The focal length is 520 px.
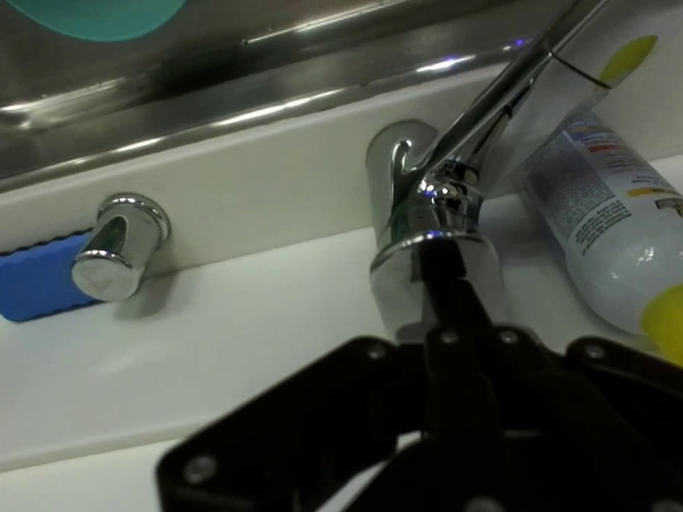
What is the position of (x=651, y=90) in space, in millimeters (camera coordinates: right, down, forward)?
(203, -109, 339)

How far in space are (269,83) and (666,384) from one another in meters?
0.360

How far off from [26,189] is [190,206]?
0.121 m

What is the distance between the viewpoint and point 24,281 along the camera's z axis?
1.331 feet

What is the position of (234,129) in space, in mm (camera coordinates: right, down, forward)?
(-76, -89, 371)

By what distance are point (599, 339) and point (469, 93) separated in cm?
25.9

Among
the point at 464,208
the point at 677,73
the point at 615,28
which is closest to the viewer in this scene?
the point at 615,28

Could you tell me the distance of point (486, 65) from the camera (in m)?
0.346

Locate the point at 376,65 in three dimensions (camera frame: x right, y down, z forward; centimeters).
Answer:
(2.6, -13.9, 38.0)

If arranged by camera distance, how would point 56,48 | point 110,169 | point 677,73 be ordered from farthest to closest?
point 56,48 → point 110,169 → point 677,73

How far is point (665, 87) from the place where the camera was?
33.8cm

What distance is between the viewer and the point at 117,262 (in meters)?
0.341

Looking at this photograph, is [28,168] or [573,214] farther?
[28,168]

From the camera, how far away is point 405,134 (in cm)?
35.4

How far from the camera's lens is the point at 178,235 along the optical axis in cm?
40.7

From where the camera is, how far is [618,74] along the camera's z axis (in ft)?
0.703

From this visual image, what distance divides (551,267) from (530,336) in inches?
8.00

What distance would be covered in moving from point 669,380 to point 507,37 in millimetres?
312

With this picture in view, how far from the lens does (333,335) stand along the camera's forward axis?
0.327 metres

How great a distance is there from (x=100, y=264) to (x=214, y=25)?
23.5cm

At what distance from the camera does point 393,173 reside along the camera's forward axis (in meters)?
0.343

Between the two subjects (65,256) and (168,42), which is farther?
(168,42)

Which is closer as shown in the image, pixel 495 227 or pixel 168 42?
pixel 495 227
